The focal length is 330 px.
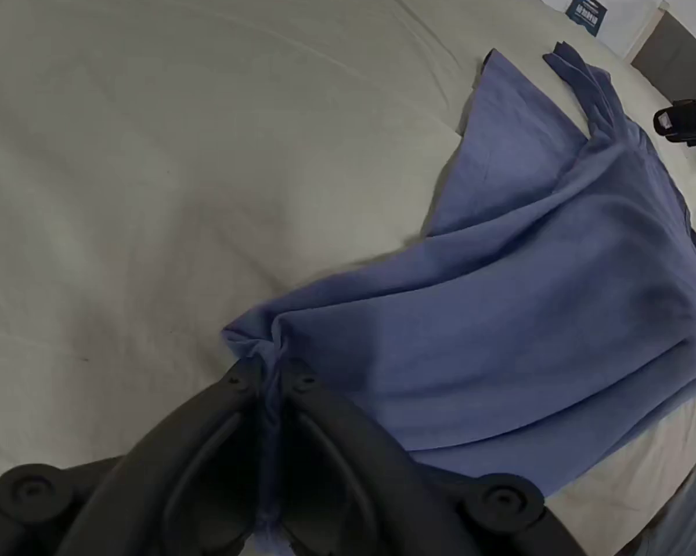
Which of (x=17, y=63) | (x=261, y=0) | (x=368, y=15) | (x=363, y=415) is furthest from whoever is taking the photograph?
(x=368, y=15)

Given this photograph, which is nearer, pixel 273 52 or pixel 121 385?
pixel 121 385

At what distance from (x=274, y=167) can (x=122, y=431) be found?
0.399ft

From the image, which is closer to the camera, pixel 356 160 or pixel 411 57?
pixel 356 160

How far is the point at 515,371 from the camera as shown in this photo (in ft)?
0.48

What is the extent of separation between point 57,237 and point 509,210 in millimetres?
218

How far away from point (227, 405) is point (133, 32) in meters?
0.23

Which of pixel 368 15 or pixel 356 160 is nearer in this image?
pixel 356 160

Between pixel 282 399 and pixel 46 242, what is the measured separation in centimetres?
11.1

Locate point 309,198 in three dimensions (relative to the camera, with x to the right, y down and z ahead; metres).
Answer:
(-0.016, -0.033, 0.135)

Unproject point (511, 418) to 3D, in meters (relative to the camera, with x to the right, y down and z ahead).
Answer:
(0.079, 0.067, 0.138)

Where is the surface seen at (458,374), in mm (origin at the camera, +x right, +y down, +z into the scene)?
(49, 42, 137)

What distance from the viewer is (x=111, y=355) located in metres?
0.09

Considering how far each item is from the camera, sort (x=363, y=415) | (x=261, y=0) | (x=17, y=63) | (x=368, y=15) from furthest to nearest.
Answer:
(x=368, y=15) > (x=261, y=0) > (x=17, y=63) > (x=363, y=415)

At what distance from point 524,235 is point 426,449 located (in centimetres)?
11.5

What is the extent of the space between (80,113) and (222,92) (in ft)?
0.26

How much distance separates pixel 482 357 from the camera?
0.14 m

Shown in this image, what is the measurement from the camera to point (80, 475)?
4.9 cm

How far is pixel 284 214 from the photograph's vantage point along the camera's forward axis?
5.10 inches

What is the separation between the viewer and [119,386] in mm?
90

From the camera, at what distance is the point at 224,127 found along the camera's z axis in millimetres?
135

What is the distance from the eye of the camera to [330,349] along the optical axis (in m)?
0.12

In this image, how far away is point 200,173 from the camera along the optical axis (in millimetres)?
123
